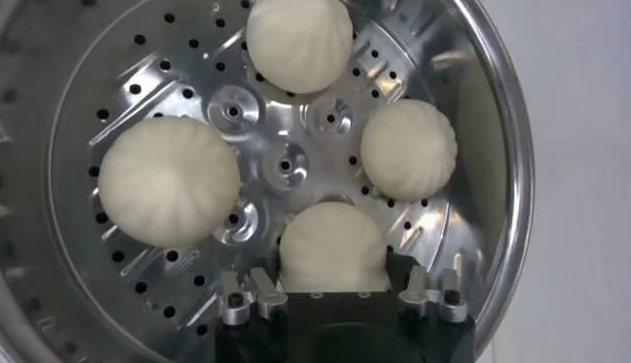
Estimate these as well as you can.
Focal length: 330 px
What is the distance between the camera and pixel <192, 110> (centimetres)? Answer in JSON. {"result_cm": 22.1}
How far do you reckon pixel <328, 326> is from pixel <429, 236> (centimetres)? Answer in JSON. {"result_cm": 14.8}
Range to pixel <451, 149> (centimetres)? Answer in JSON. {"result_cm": 22.7}
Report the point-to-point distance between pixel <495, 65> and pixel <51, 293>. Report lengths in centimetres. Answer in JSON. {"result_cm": 30.1}
